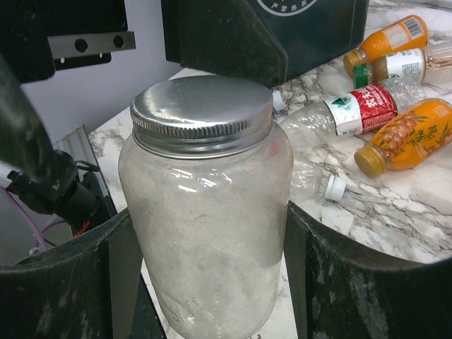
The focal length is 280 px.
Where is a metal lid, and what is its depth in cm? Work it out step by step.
Pixel: (201, 116)
Opposite edges: (132, 117), (270, 117)
Size in pixels = 270 − 132 = 138 px
True size ≈ 4.6 cm
Distance = focal length × true size ÷ size in pixels = 280 × 4.6 ÷ 138 = 9.3 cm
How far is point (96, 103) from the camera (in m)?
0.69
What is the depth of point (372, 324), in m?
0.06
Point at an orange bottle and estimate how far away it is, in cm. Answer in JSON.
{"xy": [417, 133], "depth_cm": 32.2}
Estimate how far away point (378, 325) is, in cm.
6.0
